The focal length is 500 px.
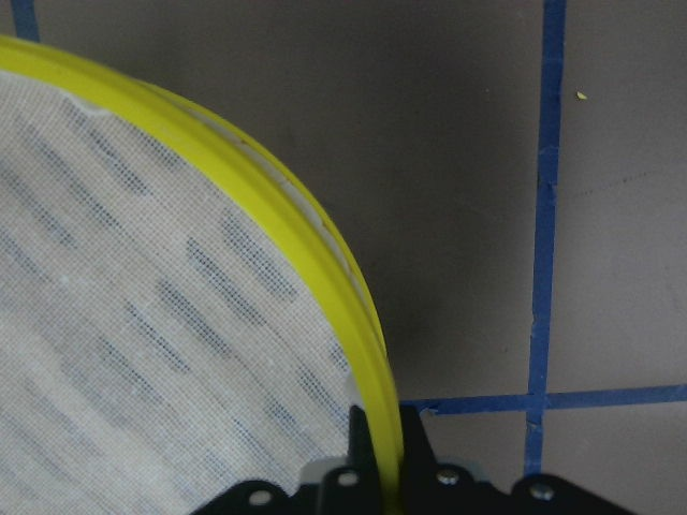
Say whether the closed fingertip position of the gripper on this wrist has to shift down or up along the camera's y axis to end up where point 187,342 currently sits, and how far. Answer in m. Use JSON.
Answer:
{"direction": "up", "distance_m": 0.033}

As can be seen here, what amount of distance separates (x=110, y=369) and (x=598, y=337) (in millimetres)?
236

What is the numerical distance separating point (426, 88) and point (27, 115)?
0.16 meters

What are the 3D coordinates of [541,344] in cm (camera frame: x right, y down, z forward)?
(10.3, 4.9, 26.6)

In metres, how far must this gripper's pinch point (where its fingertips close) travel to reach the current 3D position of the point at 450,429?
0.13

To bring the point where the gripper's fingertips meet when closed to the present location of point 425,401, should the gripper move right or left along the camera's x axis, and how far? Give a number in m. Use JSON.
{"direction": "right", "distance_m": 0.031}

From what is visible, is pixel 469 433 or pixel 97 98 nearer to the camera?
pixel 97 98

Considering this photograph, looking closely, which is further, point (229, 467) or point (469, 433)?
point (469, 433)

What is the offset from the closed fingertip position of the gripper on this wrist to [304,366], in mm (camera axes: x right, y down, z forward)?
(-24, -27, -12)

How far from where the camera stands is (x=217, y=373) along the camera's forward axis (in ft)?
0.50

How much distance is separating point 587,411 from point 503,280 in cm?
9.4

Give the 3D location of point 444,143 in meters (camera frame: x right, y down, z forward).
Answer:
(0.045, -0.053, 0.238)

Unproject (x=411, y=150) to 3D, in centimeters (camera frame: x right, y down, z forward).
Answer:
(3.0, -5.0, 23.8)

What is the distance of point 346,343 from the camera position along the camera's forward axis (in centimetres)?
11.7

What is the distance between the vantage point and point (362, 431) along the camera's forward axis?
0.454ft

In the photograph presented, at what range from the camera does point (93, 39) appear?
0.725 feet

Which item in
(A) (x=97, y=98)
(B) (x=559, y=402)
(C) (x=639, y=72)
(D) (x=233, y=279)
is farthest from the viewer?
(B) (x=559, y=402)

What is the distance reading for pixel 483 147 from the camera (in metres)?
0.24

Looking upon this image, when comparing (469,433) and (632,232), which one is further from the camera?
(469,433)

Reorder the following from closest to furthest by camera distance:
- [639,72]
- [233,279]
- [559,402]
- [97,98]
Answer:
[97,98] → [233,279] → [639,72] → [559,402]

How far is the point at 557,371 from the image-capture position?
27.0cm

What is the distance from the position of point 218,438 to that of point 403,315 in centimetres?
12.6

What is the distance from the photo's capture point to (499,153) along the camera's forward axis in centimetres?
24.0

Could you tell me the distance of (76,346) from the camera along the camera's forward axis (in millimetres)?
152

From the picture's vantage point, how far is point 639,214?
249 mm

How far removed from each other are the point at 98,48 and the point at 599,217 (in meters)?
0.25

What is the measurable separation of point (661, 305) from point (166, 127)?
263 millimetres
